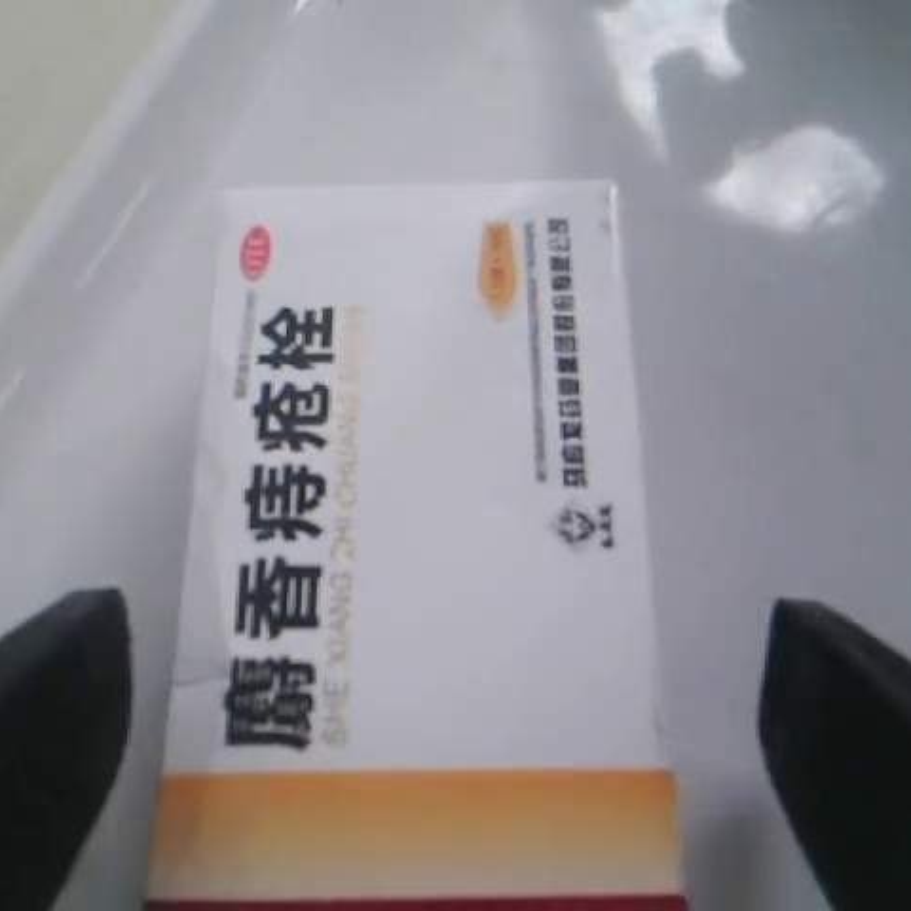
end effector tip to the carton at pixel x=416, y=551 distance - 16 millimetres
